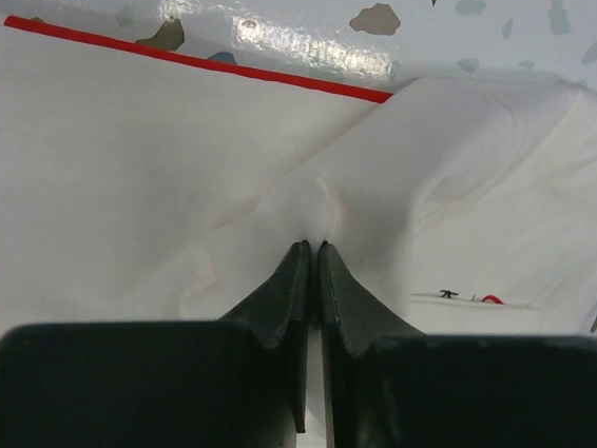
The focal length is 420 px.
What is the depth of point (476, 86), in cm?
17.4
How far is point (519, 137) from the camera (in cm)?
17.1
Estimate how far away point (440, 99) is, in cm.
16.9
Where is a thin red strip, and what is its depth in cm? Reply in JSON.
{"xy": [12, 21], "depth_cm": 13.3}
